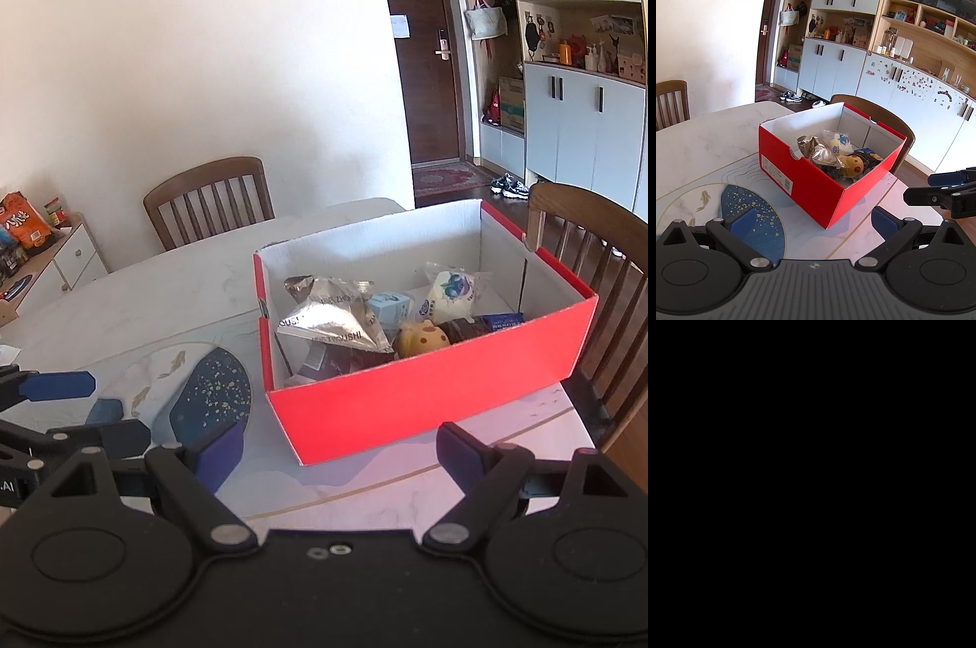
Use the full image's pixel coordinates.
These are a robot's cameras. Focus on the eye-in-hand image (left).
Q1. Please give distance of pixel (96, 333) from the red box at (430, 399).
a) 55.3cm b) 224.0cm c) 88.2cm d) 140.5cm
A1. a

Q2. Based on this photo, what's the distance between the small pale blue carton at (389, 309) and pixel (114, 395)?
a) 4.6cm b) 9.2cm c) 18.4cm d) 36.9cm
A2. d

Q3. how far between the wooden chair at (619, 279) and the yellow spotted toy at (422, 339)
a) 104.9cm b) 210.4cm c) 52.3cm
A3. c

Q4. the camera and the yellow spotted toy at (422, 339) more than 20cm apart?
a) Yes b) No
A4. a

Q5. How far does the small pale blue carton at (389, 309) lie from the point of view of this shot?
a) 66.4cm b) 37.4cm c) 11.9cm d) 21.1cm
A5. b

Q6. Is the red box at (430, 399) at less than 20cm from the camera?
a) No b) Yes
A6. a

